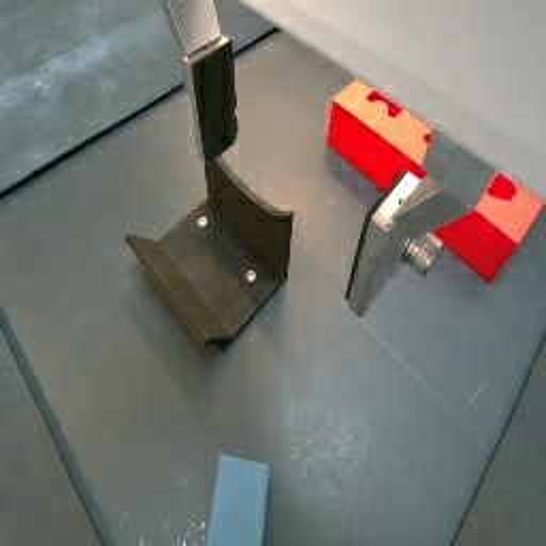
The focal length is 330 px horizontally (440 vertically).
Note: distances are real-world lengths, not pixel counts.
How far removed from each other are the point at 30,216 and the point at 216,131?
0.31 m

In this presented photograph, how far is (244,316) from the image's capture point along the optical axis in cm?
31.5

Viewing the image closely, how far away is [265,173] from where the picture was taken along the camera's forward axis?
41.3 centimetres

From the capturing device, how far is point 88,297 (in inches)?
12.96

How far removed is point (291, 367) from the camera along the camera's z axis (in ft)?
0.99

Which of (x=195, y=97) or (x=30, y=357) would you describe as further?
(x=30, y=357)

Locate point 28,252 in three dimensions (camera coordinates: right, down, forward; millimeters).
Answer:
(-254, -16, 352)

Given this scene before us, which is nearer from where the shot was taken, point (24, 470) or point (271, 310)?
point (24, 470)

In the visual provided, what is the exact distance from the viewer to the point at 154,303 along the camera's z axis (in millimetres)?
327

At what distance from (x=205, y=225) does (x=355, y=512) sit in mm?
247

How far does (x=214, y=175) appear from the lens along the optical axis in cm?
34.8

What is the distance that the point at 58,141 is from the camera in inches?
16.07

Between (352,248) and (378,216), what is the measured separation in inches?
10.15

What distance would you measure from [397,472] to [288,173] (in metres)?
0.27

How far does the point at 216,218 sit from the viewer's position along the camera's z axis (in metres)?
0.37

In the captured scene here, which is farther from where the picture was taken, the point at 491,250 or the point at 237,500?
the point at 491,250

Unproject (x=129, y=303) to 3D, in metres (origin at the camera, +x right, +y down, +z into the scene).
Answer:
(-0.135, 0.023, 0.327)
